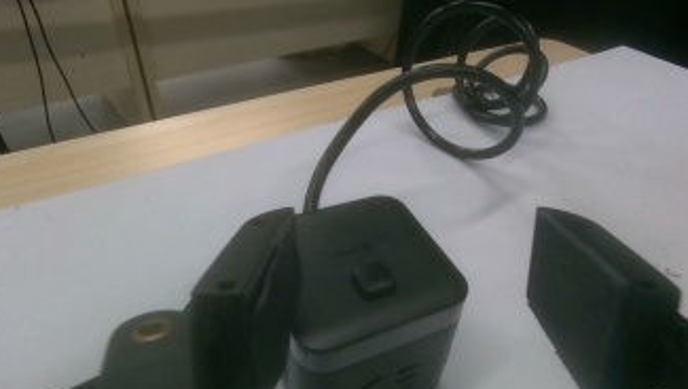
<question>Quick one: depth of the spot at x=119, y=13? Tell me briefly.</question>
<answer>1.24 m, roughly.</answer>
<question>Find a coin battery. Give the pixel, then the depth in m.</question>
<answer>I'd need a view that shows the coin battery, and this one doesn't.</answer>
